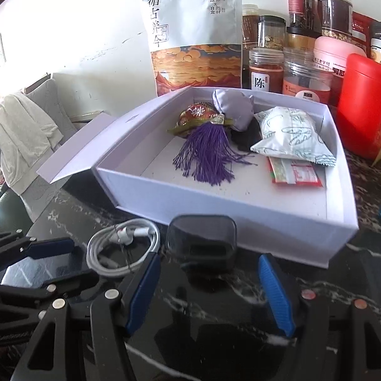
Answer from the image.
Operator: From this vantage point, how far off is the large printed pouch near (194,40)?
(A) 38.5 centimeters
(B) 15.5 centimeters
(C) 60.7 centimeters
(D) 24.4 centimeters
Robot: D
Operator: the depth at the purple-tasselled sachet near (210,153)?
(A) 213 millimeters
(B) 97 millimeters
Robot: A
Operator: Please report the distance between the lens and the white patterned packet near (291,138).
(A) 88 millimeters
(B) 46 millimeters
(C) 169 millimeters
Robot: C
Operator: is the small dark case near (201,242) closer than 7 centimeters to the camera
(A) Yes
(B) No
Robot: B
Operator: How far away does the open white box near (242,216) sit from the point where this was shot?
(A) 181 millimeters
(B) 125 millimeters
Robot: B
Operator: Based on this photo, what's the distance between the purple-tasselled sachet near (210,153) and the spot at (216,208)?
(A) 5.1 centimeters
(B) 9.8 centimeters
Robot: B
